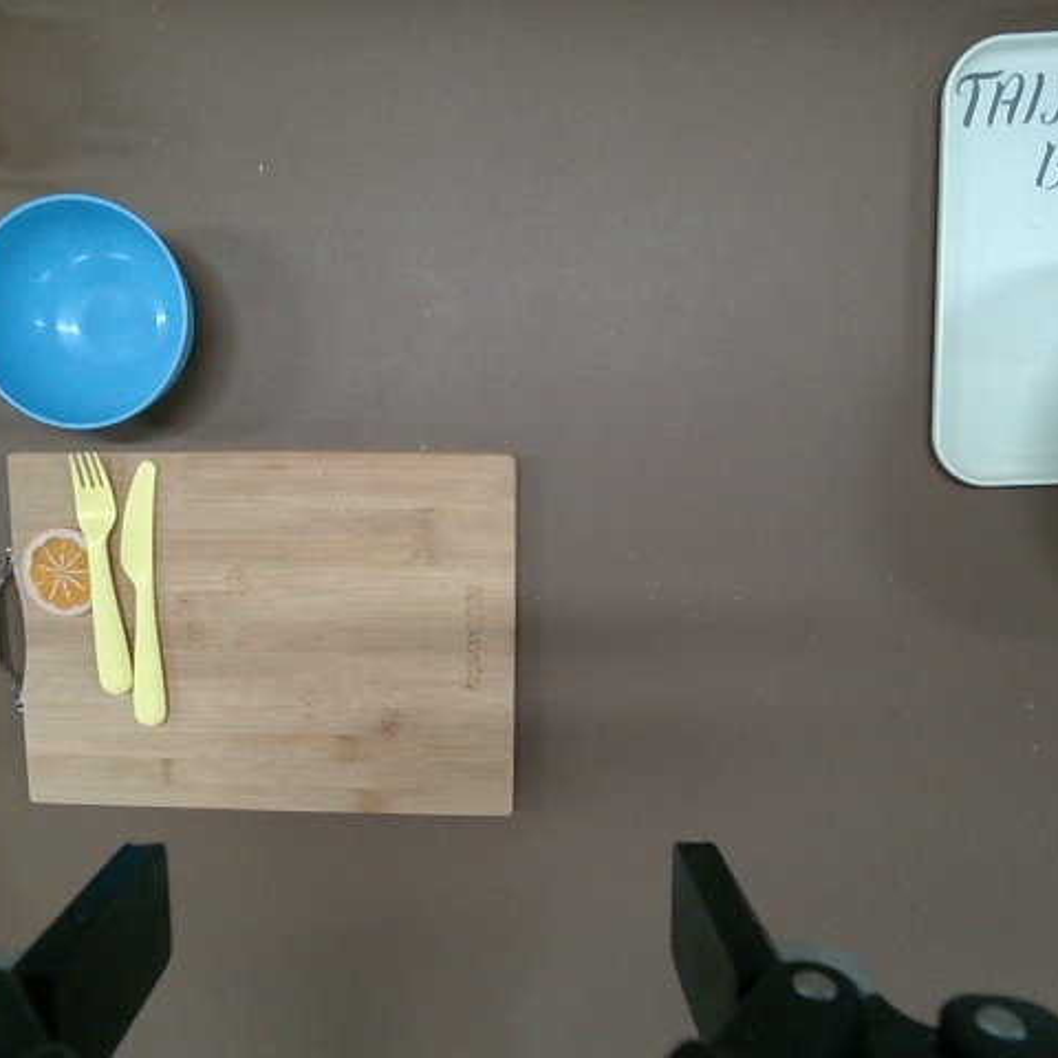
To fit around the orange at (56, 578), the fingers should spread 46 millimeters.
The range from the camera to the cutting board is 552 millimeters.
